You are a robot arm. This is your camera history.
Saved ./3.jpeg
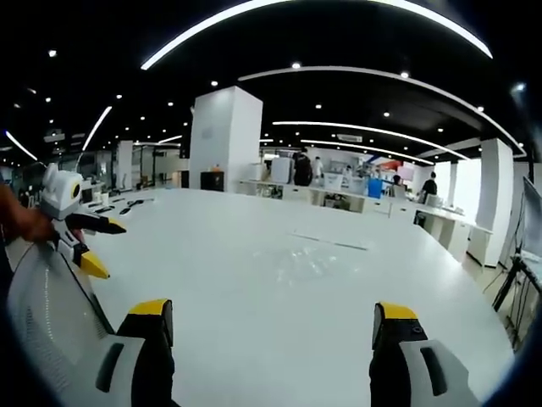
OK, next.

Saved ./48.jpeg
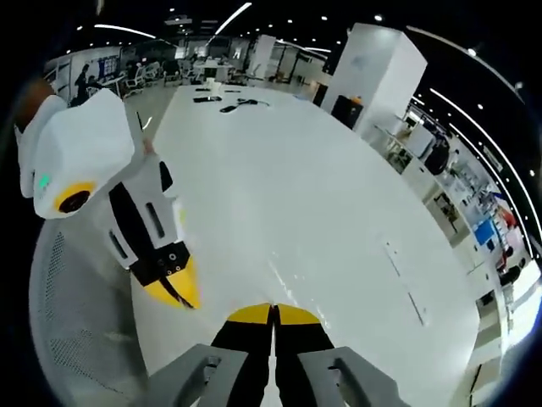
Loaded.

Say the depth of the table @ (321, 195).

about 49.0 centimeters

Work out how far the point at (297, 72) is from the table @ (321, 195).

about 669.0 centimeters

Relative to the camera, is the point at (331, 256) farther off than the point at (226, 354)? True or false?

true

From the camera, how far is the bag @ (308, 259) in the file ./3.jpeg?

about 47.7 centimeters

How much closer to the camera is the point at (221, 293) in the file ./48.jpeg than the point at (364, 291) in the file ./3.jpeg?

6.9 centimeters

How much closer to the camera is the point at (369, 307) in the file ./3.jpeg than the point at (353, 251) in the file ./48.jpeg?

11.1 centimeters

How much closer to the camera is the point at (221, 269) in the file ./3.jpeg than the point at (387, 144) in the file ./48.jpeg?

215.0 centimeters

